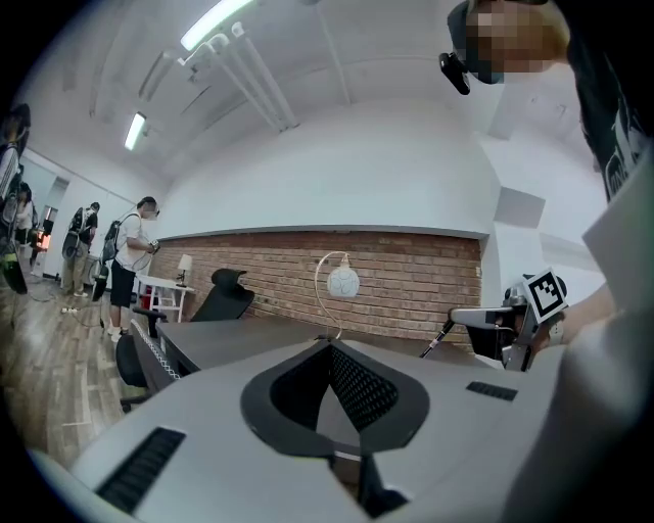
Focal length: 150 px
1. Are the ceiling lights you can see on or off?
The ceiling lights are on.
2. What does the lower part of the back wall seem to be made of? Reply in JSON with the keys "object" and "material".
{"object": "lower part of the back wall", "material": "brick"}
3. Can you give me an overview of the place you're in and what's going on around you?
I'm in an indoor room with pale walls, a low brick section and fluorescent lights on the ceiling. There are tables, black chairs and lamps, and several people are standing off to the left. Someone is also close by on the right, near a device with a black-and-white square marker on it.
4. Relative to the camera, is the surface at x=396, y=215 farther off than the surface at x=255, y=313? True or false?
False.
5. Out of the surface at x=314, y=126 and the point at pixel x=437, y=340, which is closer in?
The point at pixel x=437, y=340 is the nearer one.
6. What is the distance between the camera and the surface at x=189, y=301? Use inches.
It's about 61.4 inches away.
